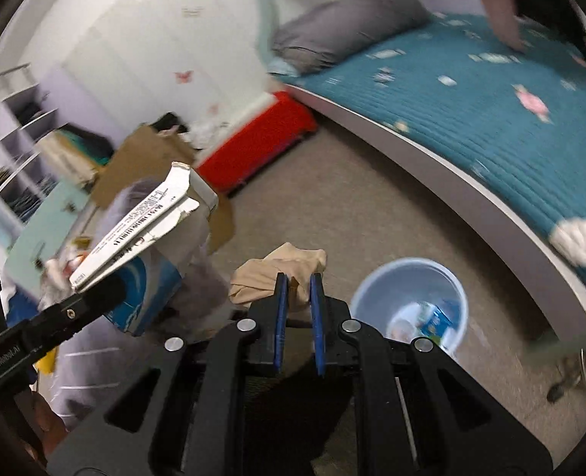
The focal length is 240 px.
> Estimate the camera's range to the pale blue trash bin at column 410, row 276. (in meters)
0.498 m
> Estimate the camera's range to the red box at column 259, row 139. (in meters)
1.387 m
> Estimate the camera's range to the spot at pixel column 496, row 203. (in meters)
0.266 m
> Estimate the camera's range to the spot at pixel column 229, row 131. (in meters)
1.345 m
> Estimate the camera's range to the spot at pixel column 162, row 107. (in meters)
1.330 m
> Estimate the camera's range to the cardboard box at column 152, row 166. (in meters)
0.973 m
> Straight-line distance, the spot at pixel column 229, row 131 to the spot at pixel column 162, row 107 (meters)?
0.608 m
